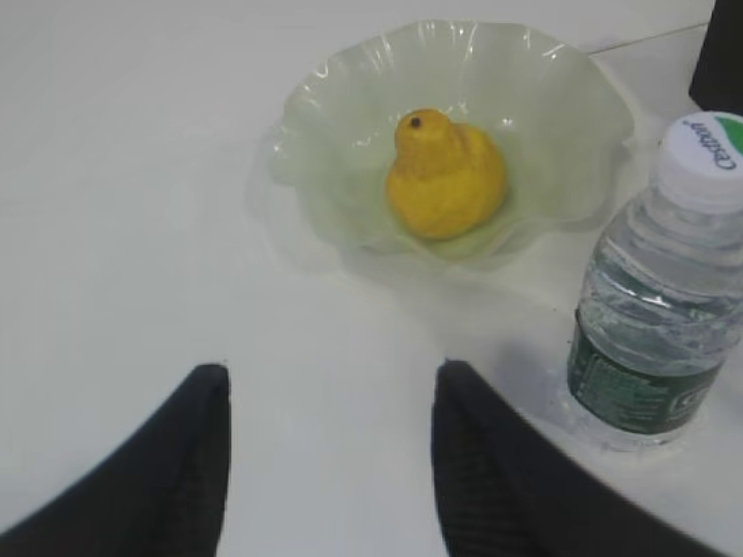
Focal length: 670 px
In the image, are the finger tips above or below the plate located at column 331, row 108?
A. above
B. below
B.
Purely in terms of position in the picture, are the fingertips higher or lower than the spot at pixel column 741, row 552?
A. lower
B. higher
B.
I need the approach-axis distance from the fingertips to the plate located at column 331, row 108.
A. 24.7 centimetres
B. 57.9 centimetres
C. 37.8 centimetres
C.
